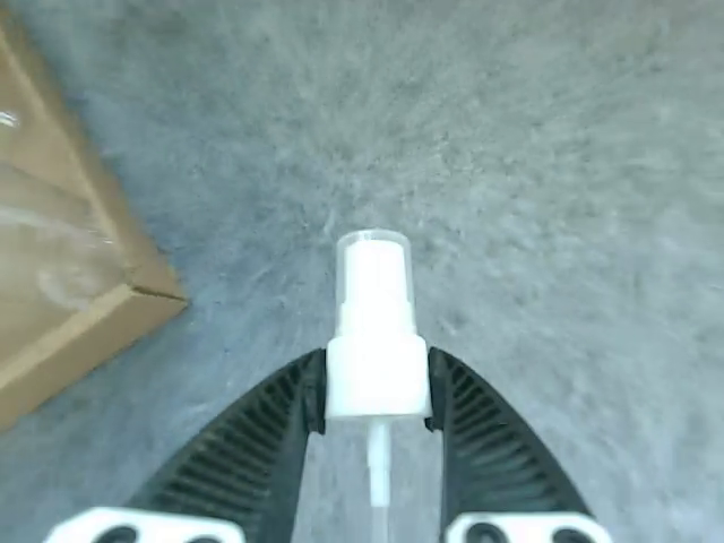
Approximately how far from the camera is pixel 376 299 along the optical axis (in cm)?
11.3

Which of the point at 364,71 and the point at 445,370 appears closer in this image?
the point at 445,370

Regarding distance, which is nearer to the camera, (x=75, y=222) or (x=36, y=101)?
(x=36, y=101)

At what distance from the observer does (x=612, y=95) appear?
19.1cm

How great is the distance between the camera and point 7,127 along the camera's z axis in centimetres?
20.4

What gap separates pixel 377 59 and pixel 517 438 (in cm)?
15.8

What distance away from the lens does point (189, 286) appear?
0.19m

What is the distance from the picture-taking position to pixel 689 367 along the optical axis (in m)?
0.17

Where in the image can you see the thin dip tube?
(379,475)

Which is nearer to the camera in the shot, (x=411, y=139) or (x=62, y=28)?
(x=411, y=139)

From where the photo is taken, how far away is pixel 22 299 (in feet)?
0.64

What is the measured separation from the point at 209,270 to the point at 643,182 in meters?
0.16

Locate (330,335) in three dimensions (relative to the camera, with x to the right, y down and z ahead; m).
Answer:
(-0.016, 0.023, 0.185)

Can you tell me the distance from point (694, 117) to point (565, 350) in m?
0.10

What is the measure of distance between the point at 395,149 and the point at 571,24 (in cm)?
8.3

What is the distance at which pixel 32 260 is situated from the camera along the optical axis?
0.645ft

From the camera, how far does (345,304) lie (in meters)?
0.12

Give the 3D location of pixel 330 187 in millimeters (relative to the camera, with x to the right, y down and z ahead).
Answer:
(-17, -32, 194)
